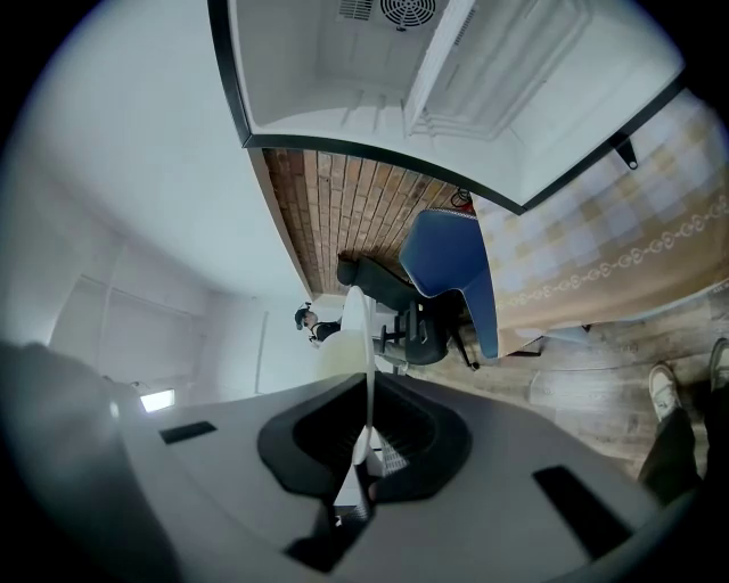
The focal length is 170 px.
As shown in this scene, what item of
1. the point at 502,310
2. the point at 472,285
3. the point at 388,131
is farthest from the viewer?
the point at 472,285

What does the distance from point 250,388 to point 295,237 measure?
7.740 feet

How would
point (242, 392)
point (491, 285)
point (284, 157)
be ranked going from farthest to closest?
point (242, 392)
point (491, 285)
point (284, 157)

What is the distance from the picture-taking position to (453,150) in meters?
0.194

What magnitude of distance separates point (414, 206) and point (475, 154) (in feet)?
2.061

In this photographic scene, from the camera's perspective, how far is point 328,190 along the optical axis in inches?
28.60

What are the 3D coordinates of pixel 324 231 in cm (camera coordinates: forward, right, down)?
(104.9, -27.7, -36.6)

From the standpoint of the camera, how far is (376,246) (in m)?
1.186

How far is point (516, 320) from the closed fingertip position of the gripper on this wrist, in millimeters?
343

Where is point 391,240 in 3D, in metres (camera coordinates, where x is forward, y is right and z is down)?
(1.109, 0.154, -0.320)

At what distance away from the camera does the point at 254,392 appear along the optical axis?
2034mm

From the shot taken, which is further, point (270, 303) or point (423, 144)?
point (270, 303)

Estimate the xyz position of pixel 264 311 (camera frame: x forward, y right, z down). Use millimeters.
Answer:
(2379, -1551, 331)

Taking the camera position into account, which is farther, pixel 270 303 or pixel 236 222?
pixel 270 303

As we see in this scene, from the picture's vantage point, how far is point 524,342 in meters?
0.269

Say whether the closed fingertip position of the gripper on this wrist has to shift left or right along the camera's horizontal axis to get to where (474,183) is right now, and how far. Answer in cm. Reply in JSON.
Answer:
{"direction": "right", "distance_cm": 16.3}

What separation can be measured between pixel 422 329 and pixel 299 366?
1.958m

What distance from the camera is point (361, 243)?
1.154 meters

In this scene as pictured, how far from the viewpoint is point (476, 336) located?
1.245 m

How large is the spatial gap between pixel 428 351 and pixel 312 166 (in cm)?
123.2

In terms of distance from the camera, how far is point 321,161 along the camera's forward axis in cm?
57.6

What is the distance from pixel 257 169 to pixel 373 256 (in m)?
0.974

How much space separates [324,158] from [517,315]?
77.8 cm

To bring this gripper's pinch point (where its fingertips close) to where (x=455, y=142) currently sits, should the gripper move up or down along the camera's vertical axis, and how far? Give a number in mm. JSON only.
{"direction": "up", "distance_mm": 276}

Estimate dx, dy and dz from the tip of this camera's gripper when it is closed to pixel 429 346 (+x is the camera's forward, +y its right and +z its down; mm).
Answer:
(993, 425, 333)

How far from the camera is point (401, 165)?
19.9 cm

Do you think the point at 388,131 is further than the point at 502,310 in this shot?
No
